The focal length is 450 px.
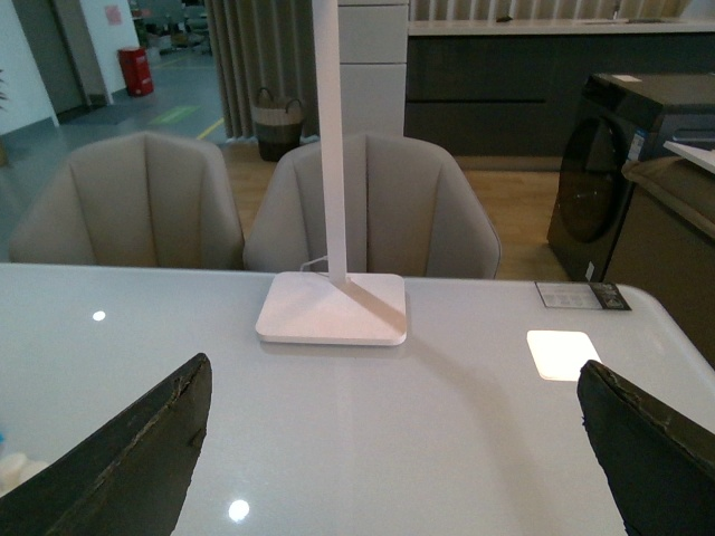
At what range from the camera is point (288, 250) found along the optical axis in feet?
2.924

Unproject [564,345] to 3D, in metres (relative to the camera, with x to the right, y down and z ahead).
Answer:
(0.299, 0.105, 0.639)

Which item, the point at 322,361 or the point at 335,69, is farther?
the point at 322,361

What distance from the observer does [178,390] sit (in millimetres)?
84

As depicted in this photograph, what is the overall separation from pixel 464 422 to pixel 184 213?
2.349ft

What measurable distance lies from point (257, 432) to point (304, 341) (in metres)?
0.154

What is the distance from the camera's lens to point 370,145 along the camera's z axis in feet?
3.039

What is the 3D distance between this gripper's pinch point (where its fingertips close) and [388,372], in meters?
0.512

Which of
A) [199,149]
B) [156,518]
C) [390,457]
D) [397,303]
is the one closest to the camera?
[156,518]

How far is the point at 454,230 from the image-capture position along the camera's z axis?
2.921 ft

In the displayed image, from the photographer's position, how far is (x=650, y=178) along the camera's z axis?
1.452 metres

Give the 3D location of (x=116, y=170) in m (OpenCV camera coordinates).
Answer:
(-0.514, -0.220, 0.942)

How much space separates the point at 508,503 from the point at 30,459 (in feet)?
1.618

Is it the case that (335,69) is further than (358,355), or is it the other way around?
(358,355)

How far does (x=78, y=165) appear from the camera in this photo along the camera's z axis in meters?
0.934

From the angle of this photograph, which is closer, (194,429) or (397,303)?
(194,429)

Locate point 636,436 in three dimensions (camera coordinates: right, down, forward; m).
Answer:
(0.051, 0.030, 0.081)

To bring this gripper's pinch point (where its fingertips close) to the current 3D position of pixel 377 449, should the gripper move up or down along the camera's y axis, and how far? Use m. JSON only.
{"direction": "down", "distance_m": 0.175}

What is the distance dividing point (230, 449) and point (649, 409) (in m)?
0.492

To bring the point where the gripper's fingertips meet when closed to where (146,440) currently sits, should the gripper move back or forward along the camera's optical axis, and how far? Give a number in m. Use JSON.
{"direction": "back", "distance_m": 0.027}

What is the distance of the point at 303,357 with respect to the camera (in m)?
0.623

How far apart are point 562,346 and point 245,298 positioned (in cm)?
49.7

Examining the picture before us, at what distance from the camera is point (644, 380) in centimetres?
58.3

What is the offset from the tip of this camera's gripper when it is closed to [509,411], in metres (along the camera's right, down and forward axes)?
(0.177, 0.146, 0.439)

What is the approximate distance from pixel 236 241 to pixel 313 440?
503mm

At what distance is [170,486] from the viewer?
0.082m

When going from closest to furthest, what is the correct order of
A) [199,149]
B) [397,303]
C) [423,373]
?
[423,373], [397,303], [199,149]
